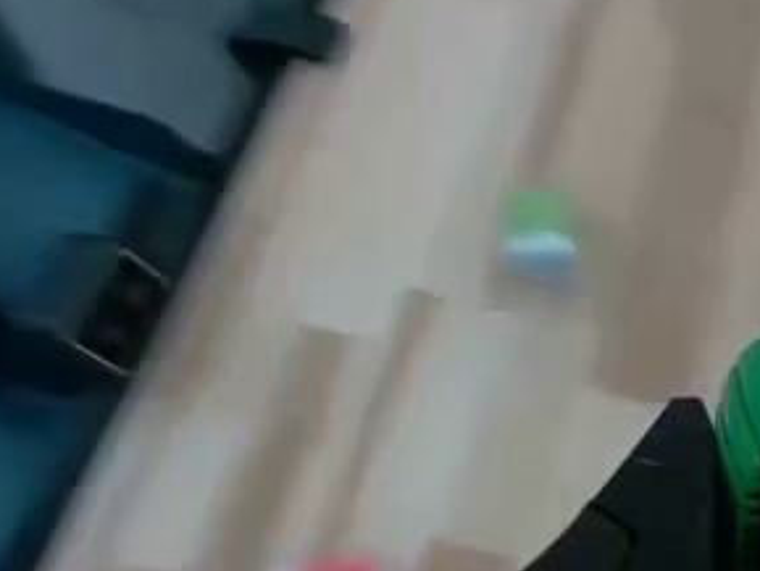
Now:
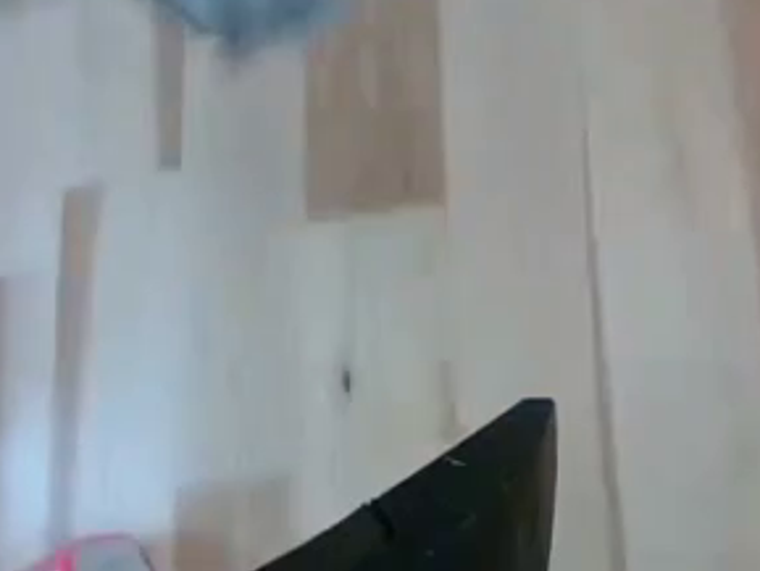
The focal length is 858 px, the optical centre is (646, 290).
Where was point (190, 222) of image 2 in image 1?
[499, 352]
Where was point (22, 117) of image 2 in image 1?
[395, 227]
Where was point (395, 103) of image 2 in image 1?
[672, 330]
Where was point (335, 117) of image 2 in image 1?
[626, 321]
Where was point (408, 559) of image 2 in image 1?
on the gripper
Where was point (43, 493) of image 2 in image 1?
[325, 504]
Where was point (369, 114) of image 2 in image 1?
[651, 330]
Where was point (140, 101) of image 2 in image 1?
[487, 252]
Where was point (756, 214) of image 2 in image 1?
out of view
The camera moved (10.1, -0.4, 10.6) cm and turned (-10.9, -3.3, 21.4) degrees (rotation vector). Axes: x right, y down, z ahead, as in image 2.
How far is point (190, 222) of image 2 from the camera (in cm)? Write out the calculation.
In image 1: (499, 352)
Lens distortion: small
Without the rotation = (499, 352) rotated by (10.9, 3.3, -21.4) degrees = (551, 232)
Shift in x = 551 - 190 = 361 px
Pixels from centre = 551 - 646 = -95 px
Depth = (focal length × move right - pixels from centre × move ahead) / shift = (858 × 10.1 - (-95) × 10.6) / 361 = (8665.8 - (-1007)) / 361 = 9672.8 / 361 = 26.8 cm
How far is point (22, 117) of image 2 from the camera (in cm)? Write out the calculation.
In image 1: (395, 227)
Lens distortion: too large to triangulate
Depth ≈ 28.8 cm
